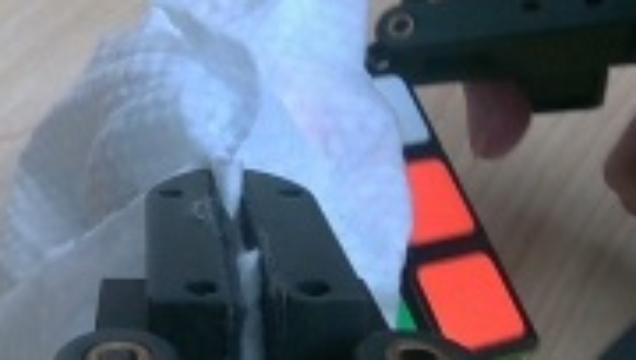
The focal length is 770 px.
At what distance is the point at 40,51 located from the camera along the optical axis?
0.24 m

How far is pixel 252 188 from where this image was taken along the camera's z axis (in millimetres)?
101

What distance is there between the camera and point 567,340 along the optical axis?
247mm

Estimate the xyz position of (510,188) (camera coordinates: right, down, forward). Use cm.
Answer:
(6.1, 0.3, 27.1)

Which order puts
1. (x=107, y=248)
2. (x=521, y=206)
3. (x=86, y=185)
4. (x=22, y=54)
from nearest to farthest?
(x=107, y=248), (x=86, y=185), (x=22, y=54), (x=521, y=206)

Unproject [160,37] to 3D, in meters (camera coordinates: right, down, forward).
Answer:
(-0.025, -0.023, 0.121)

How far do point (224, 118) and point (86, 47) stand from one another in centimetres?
15.4

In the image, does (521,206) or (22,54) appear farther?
(521,206)

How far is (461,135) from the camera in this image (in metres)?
0.28

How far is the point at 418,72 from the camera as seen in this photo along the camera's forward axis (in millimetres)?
162

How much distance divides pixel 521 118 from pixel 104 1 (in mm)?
153

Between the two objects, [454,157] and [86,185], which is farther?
[454,157]

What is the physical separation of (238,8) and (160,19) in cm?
1.5

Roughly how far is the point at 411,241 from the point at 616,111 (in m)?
0.21

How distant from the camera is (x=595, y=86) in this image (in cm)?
17.8

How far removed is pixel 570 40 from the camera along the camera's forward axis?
0.15m

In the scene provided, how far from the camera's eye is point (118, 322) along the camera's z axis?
8.1 cm
